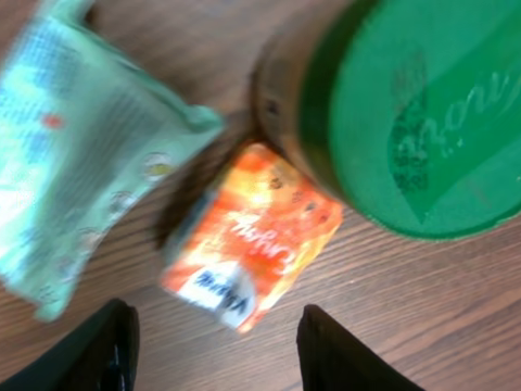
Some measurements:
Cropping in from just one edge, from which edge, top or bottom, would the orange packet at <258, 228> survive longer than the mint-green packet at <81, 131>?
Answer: top
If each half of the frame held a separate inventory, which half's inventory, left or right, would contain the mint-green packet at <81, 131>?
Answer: left
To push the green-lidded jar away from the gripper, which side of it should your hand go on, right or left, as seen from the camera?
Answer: left
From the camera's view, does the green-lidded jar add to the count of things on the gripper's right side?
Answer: yes
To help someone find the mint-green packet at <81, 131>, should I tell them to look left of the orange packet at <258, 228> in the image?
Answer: yes
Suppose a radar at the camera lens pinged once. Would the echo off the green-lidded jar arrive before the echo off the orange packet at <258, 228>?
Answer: yes
